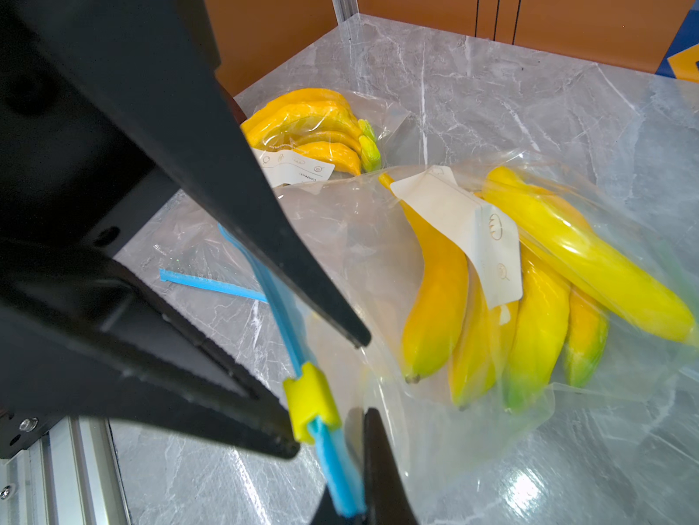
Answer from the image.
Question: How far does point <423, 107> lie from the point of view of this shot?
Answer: 43.2 centimeters

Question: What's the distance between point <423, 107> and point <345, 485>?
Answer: 46.6 centimeters

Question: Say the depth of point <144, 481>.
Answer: 26.7 centimeters

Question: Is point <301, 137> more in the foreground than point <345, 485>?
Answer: no

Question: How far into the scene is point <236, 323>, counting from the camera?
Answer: 32.4 centimeters

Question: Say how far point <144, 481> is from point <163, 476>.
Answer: 1.8 centimeters

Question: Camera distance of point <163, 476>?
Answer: 26.5 centimeters

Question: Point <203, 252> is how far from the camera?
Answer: 39.4 centimeters

